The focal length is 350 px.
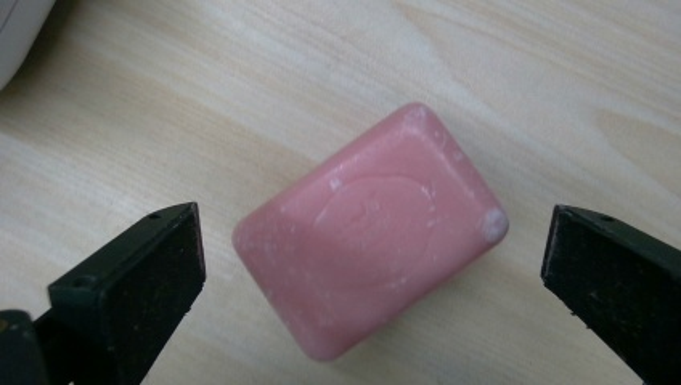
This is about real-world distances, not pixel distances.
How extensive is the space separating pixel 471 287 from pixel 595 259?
0.207ft

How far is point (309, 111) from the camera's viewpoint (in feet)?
0.444

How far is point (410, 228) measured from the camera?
0.341ft

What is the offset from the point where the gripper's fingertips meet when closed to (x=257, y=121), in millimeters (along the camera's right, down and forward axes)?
(-41, -34, 23)

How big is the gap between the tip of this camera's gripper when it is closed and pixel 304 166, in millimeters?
36

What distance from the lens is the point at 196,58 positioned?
0.448 feet

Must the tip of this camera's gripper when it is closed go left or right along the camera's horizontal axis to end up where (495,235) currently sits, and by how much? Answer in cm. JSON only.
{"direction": "right", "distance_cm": 3.8}

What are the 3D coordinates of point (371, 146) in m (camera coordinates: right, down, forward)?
(0.010, -0.014, 0.106)

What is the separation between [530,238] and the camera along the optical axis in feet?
0.435

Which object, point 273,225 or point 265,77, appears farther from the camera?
point 265,77

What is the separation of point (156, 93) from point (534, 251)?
0.520ft

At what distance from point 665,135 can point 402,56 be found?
10.4 cm

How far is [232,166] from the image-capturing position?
0.445ft

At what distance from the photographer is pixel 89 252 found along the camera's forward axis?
136mm

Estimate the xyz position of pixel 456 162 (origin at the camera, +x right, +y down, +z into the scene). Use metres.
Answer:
(0.035, -0.009, 0.105)

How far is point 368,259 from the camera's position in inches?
4.09

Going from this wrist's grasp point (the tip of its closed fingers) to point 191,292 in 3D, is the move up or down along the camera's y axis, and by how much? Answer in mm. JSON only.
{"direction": "down", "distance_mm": 18}

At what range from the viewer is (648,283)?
0.208ft

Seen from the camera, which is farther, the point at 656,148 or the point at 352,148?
the point at 656,148

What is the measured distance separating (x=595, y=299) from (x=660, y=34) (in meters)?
0.121

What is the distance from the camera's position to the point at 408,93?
13.4cm

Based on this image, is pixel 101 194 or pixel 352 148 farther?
pixel 101 194

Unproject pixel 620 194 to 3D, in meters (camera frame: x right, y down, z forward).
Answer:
(0.107, 0.001, 0.132)

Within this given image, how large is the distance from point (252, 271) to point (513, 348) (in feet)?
0.335

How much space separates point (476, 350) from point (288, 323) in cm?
7.5
